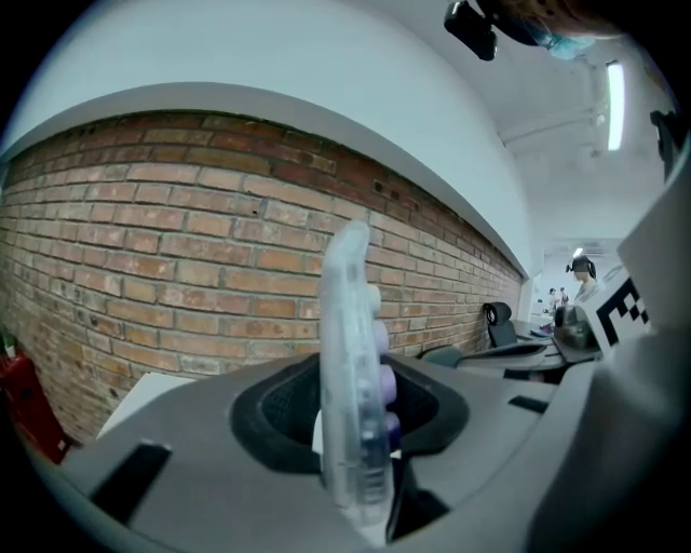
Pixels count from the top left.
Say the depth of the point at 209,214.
around 11.7 in

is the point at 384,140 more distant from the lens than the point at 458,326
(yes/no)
no

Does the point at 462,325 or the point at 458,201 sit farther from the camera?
the point at 462,325

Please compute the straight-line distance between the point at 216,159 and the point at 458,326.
around 47.5 in

